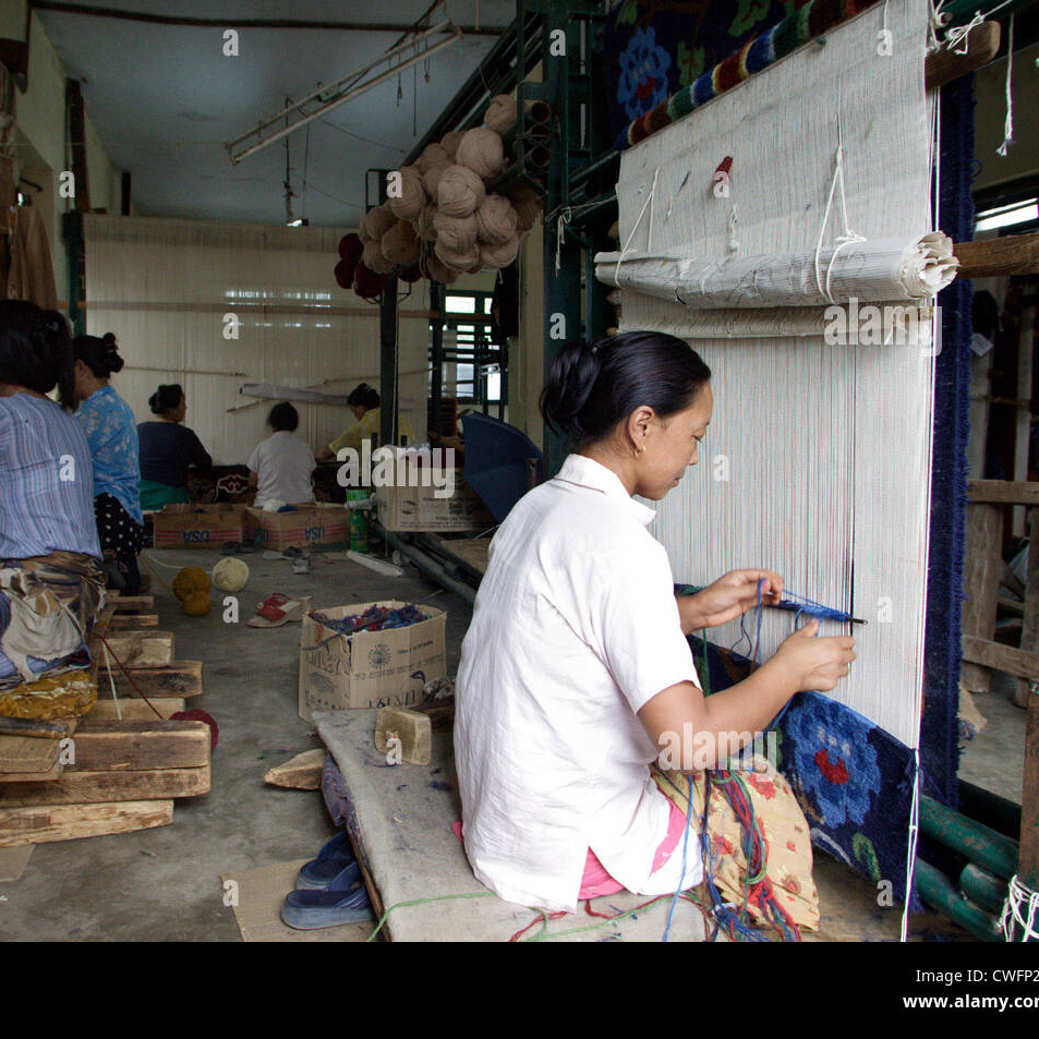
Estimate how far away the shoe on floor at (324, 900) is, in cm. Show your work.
Edges: (281, 920), (366, 890)
Actual size ≈ 17.8 cm
Size in pixels = √((366 - 281)² + (920 - 890)²) = 90 px
Focal length ≈ 840 px
Distance from the camera = focal length × actual size / size in pixels = 840 × 17.8 / 90 = 166.1 cm
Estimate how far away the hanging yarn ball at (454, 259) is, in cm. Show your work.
Edges: (436, 257), (480, 259)
Actual size ≈ 16.4 cm
Size in pixels = √((480 - 436)² + (259 - 257)²) = 44 px
Distance from the camera = focal length × actual size / size in pixels = 840 × 16.4 / 44 = 313.1 cm
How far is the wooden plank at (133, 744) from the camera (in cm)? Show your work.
Edges: (74, 749), (210, 742)
Actual size ≈ 33.2 cm
Size in pixels = √((210 - 74)² + (749 - 742)²) = 136 px
Distance from the camera = focal length × actual size / size in pixels = 840 × 33.2 / 136 = 205.1 cm
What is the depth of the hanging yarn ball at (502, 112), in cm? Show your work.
Edges: (503, 93), (503, 136)
Actual size ≈ 14.9 cm
Size in pixels = 136 - 93 = 43 px
Distance from the camera = focal length × actual size / size in pixels = 840 × 14.9 / 43 = 291.1 cm
